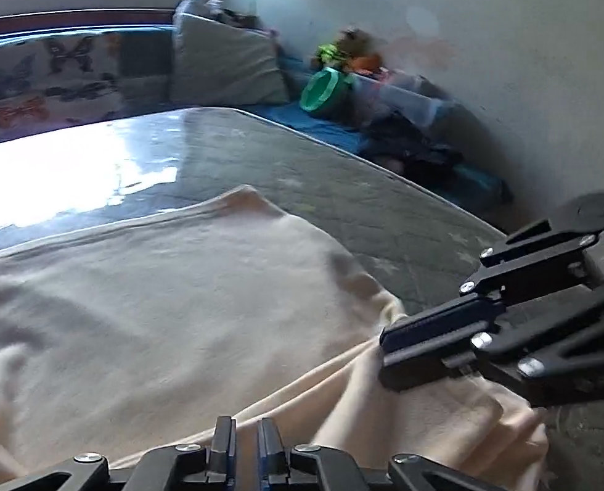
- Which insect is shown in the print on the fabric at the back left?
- Butterfly
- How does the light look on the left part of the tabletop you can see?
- Bright, overexposed glare
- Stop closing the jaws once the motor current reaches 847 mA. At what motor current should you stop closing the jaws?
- I should stop closing the jaws at 847 mA.
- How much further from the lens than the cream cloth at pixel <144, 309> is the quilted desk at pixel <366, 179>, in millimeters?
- Behind the cream cloth at pixel <144, 309>, at a greater camera distance, sits the quilted desk at pixel <366, 179>, by 298 millimeters.
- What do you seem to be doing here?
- Folding or spreading a cloth
